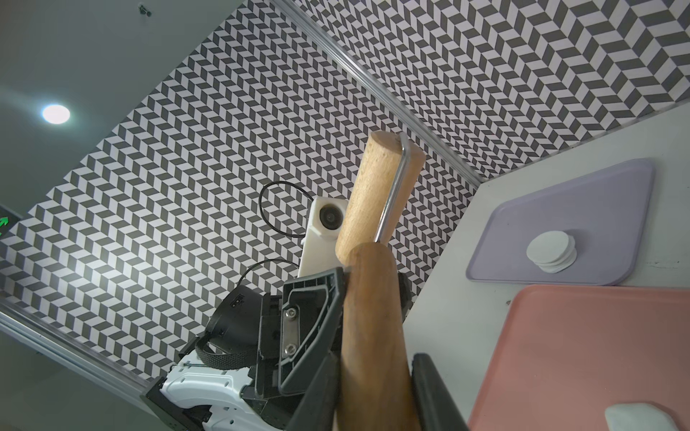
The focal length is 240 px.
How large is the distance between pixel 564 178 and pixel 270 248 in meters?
0.727

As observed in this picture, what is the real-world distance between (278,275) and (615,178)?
75.2cm

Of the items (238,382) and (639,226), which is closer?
(238,382)

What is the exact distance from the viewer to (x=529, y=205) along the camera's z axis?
555 mm

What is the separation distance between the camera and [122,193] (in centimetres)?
62.2

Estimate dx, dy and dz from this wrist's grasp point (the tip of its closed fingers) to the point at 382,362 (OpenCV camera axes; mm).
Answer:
(3, -8, -15)

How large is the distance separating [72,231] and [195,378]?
0.582 metres

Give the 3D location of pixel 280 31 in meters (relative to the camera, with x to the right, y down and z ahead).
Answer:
(-0.237, -0.555, 0.744)

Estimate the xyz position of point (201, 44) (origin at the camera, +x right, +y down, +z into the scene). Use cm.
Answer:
(-45.0, -48.3, 69.5)

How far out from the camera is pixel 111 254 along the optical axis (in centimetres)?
60.9

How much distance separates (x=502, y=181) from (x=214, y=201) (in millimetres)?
827

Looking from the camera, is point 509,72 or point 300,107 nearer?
point 509,72

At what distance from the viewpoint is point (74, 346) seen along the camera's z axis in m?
0.583

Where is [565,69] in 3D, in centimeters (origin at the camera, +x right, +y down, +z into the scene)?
(39.7, -27.7, 46.1)

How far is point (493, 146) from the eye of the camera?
70.1 cm

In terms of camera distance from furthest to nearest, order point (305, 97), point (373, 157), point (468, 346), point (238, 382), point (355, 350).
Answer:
1. point (305, 97)
2. point (468, 346)
3. point (238, 382)
4. point (373, 157)
5. point (355, 350)

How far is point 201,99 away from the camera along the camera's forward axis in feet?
2.241

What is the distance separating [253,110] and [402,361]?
2.604 ft

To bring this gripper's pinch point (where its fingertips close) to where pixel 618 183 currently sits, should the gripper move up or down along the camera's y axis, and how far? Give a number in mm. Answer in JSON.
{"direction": "up", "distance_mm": 113}

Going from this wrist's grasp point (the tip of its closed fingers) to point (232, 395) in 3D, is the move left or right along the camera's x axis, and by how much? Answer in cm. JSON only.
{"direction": "left", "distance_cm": 15.6}

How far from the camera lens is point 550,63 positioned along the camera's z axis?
0.469m

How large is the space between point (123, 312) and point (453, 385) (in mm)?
784

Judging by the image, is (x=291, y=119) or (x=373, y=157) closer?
(x=373, y=157)

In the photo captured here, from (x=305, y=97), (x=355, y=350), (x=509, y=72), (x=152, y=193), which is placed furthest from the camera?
(x=305, y=97)

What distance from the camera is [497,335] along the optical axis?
1.366 ft

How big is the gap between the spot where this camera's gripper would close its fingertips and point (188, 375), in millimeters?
371

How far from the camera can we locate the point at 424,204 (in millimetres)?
816
